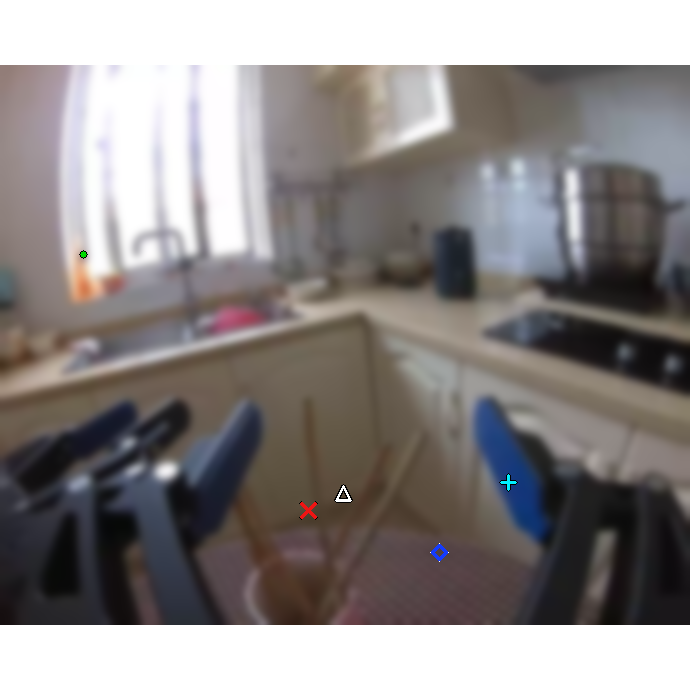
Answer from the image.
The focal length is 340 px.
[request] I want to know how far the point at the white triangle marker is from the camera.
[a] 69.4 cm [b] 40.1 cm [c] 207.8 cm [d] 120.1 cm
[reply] d
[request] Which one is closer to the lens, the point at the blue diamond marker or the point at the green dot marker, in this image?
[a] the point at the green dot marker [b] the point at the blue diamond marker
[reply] b
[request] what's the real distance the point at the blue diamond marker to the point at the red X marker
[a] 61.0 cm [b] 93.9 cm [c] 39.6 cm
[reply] b
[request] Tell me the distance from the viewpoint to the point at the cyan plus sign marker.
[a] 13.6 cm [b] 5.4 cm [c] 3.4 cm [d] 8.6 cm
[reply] d
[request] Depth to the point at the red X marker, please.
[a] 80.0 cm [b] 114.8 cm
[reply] b
